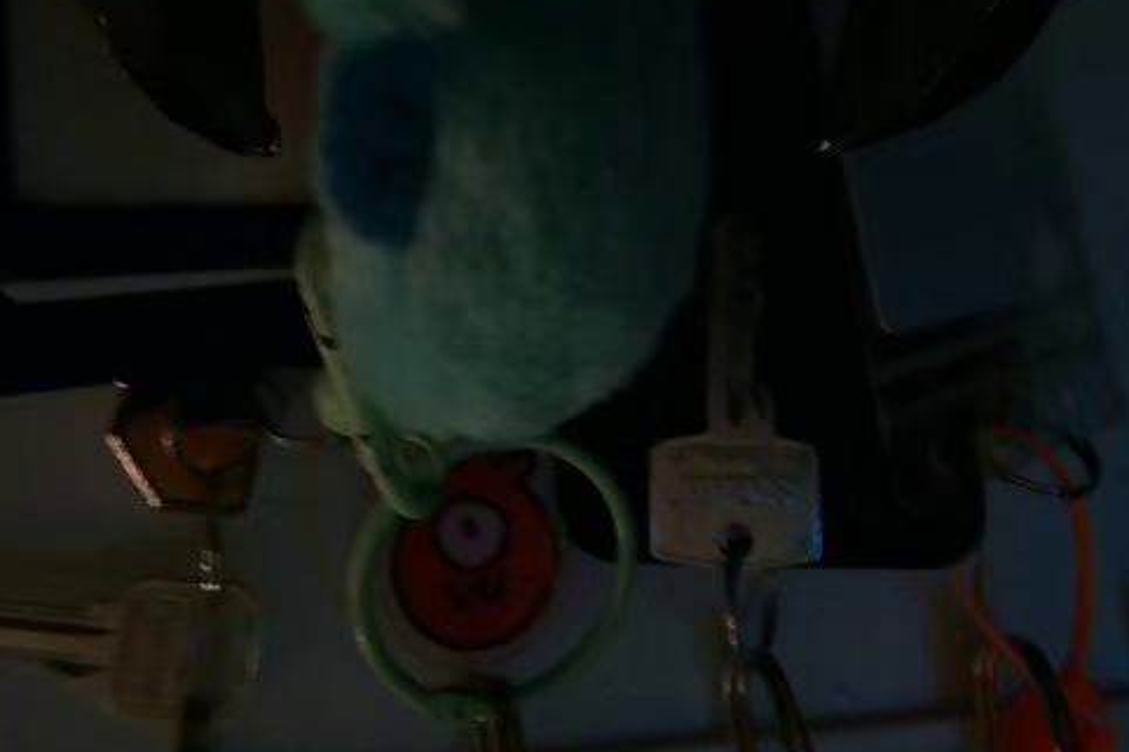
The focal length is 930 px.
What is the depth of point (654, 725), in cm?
13.4
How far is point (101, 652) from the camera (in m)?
0.112
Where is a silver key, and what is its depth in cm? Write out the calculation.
Position in the image: (731, 479)
Edges: (735, 221), (735, 530)
Apparent size = 530 - 221 = 309 px
Physical size: about 4.5 cm
Depth = focal length * physical size / apparent size = 930 * 4.5 / 309 = 13.5 cm
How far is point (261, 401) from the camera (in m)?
0.118
